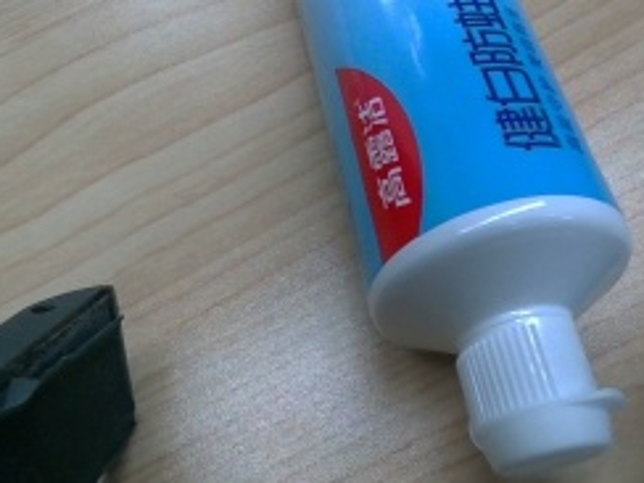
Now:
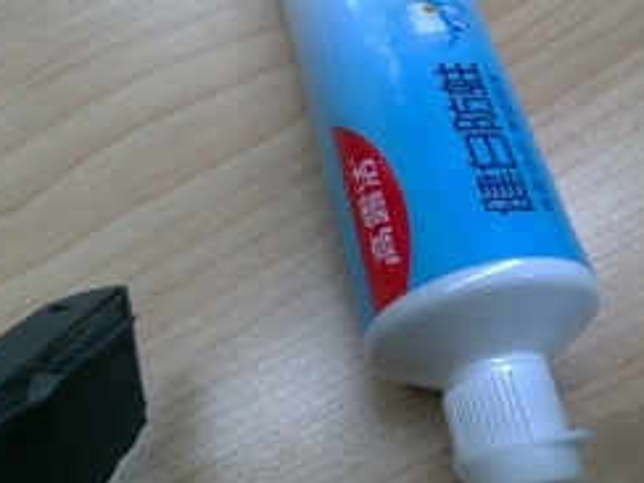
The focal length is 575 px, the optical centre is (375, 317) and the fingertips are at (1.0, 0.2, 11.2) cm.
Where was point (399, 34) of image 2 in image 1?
out of view
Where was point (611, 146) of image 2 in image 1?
[634, 104]
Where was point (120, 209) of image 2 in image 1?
[109, 168]
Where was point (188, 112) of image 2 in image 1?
[184, 68]
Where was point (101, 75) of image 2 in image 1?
[92, 30]
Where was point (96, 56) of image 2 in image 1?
[87, 11]
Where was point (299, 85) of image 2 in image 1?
[302, 40]
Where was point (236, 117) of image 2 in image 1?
[234, 73]
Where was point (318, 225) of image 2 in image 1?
[320, 185]
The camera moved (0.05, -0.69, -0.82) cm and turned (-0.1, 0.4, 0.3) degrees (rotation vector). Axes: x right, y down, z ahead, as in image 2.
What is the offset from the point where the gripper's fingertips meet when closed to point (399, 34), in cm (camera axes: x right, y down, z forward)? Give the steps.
Match in image 1: out of view, so can't triangulate
Depth by eye ≈ 9.9 cm
Right of the camera = (x − centre x) × depth / focal length = (399 − 375) × 9.9 / 575 = 0.4 cm
Down from the camera = (y − centre y) × depth / focal length = (34 − 317) × 9.9 / 575 = -4.9 cm
Offset = (right, down, depth) − fingertips = (0.4, -4.9, 9.9) − (1.0, 0.2, 11.2) = (-0.6, -5.1, -1.3) cm
Between the fingers? no
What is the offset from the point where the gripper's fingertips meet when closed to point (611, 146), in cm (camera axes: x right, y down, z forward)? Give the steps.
Match in image 1: (634, 104)
Lens distortion: small
Corrected for the turn = (634, 104) rotated by (0.1, -0.4, -0.3) degrees = (628, 102)
Shift in y = 102 − 146 = -44 px
Pixels from centre = 102 − 317 = -215 px
Depth = (focal length × move down − pixels from centre × move ahead) / shift = (575 × (-0.69) − (-215) × (-0.82)) / (-44) = (-396.75 − 176.3) / (-44) = -573.05 / (-44) = 13.0 cm
Right of the camera = (x − centre x) × depth / focal length = (611 − 375) × 13.0 / 575 = 5.3 cm
Down from the camera = (y − centre y) × depth / focal length = (146 − 317) × 13.0 / 575 = -3.9 cm
Offset = (right, down, depth) − fingertips = (5.3, -3.9, 13.0) − (1.0, 0.2, 11.2) = (4.3, -4.1, 1.8) cm
Between the fingers? no
